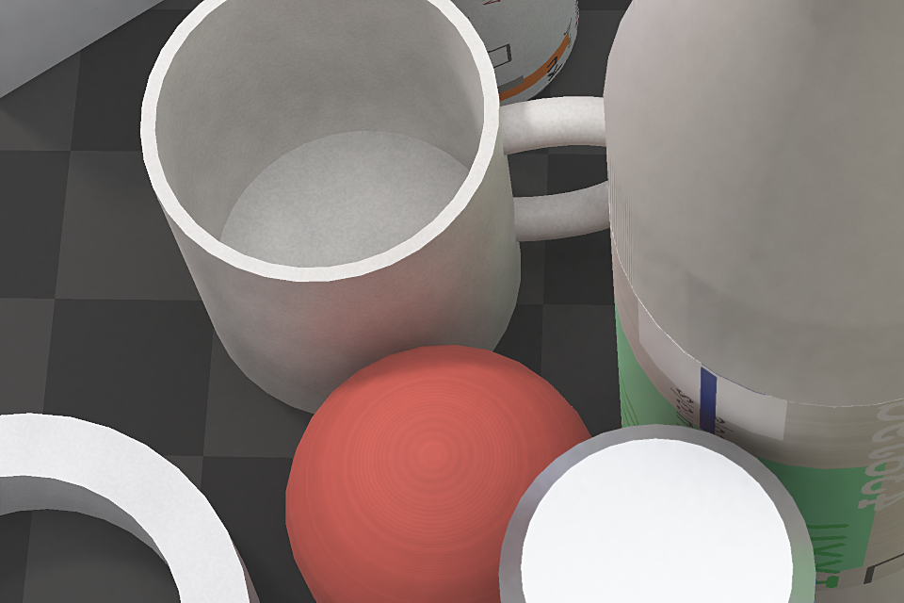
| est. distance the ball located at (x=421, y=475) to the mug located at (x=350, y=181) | 4.5 inches |
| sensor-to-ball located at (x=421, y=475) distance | 20.7 inches |
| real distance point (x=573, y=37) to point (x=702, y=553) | 8.1 inches |
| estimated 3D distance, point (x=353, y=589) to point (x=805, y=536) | 4.6 inches |
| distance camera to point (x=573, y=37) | 24.6 inches |
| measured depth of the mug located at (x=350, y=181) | 24.4 inches |
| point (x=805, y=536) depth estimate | 17.7 inches |
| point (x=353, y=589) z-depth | 21.1 inches |
